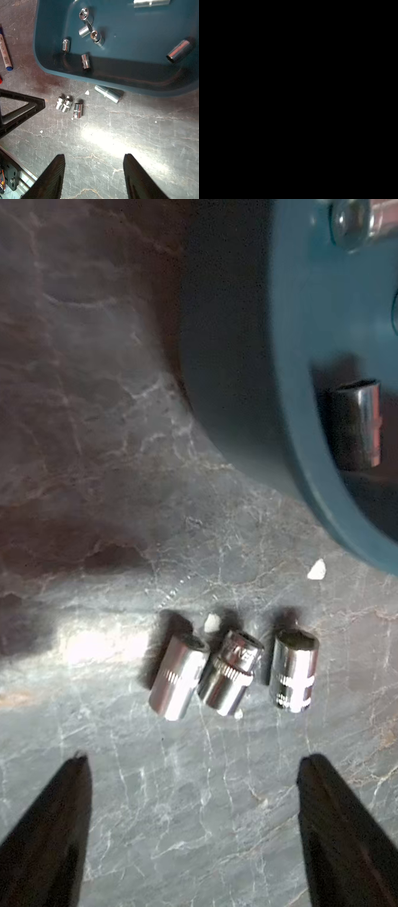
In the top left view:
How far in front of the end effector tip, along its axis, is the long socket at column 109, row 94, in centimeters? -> 10.8 cm
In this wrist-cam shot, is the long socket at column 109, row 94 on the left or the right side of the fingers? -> Right
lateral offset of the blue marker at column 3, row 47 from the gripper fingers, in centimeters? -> 26.3 cm left
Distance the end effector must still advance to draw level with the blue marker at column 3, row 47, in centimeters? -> 28.9 cm
